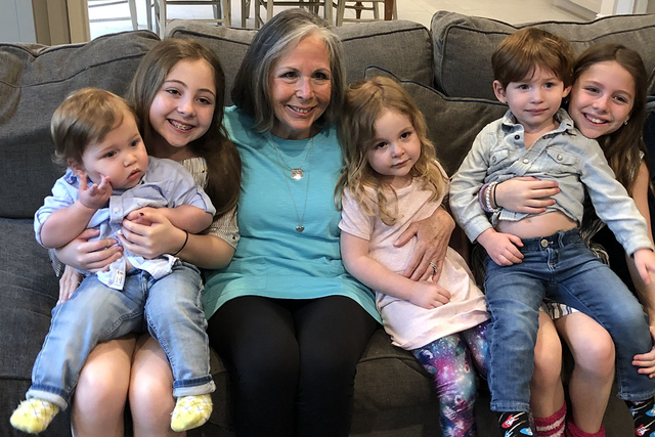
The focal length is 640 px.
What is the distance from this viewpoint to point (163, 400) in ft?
4.29

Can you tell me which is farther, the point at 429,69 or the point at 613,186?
the point at 429,69

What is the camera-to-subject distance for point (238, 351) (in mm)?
1395

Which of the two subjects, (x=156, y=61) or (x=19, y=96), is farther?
(x=19, y=96)

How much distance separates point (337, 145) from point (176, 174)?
45 centimetres

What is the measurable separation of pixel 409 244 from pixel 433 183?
0.18 m

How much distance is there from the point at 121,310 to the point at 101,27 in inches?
183

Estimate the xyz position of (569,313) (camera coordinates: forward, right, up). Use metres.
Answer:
(1.58, 0.60, -0.24)

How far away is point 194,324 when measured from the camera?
1373mm

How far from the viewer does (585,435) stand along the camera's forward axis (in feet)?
5.05

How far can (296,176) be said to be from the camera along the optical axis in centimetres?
169

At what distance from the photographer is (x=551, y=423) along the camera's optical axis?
4.92 feet

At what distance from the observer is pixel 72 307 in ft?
4.49

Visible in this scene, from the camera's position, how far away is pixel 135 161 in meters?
1.43

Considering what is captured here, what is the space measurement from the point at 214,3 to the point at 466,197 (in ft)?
12.6

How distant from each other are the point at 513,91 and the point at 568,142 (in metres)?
0.20

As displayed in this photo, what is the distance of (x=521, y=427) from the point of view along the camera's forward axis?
1.40m

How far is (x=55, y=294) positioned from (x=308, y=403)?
28.7 inches

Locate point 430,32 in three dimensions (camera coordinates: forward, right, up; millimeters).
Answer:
(2084, 337, 610)

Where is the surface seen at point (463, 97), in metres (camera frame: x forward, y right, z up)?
(2.01, 0.43, 0.38)

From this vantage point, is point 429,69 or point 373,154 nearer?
point 373,154
